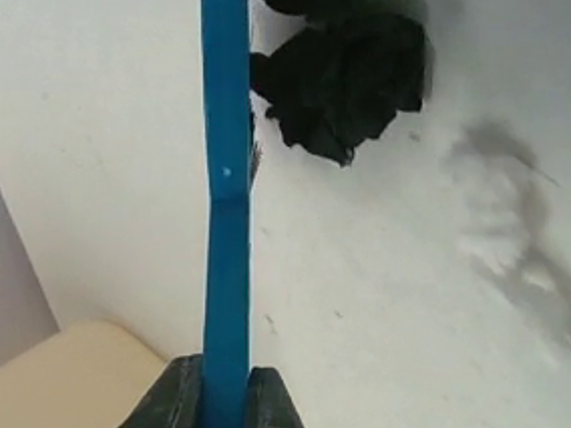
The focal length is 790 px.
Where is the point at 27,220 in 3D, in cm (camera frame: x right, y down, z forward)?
(-14.2, 0.4, 43.0)

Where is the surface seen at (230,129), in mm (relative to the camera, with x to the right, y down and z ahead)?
(-10, -15, 146)

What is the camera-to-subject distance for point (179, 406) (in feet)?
0.38

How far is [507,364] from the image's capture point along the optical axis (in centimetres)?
23.2

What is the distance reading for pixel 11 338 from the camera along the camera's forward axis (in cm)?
47.5

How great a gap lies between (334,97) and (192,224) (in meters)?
0.13

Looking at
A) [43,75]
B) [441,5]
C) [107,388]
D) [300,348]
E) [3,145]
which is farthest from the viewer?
[3,145]

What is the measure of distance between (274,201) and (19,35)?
0.476 ft

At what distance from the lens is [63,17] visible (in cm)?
30.6

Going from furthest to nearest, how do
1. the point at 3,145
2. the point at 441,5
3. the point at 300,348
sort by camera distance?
the point at 3,145, the point at 300,348, the point at 441,5

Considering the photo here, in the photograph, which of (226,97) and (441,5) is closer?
(226,97)

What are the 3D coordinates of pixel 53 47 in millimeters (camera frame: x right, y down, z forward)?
(-93, -66, 322)

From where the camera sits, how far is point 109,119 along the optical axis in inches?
12.60

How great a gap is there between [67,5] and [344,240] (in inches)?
5.49

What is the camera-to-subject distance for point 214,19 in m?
0.14

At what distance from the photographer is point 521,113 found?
191 millimetres

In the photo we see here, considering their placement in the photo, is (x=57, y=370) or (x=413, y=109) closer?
(x=413, y=109)

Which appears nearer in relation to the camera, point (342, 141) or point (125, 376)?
point (342, 141)

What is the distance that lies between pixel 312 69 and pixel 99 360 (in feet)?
0.78

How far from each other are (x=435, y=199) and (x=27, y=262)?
0.32 meters

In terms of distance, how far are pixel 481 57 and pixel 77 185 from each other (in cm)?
22.7

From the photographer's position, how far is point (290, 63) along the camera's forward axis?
0.21m

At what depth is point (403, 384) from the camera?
0.27 m
